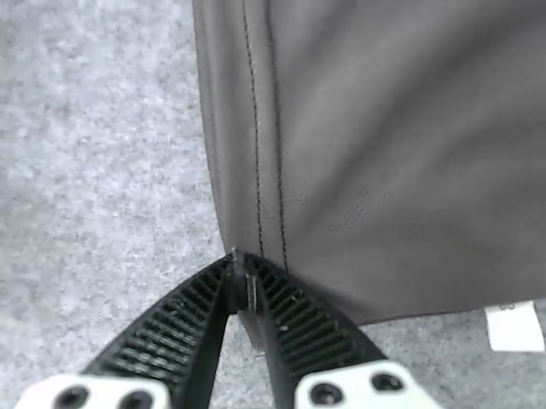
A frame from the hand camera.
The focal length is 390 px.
How much distance separates the camera from the dark shirt at (367,153)?
About 11.2 centimetres.
Can you estimate how far point (220,275) is from the dark shirt at (367,153)?
About 5.5 centimetres.
quick check: point (324,364) or point (366,13) closer to cam?
Point (324,364).
Figure out whether point (100,313) or point (193,365) is nearer the camera.
Point (193,365).
Point (366,13) to point (324,364), how far?
About 8.9 centimetres.
Say how far point (100,313) is from point (210,148).
About 6.8 centimetres.
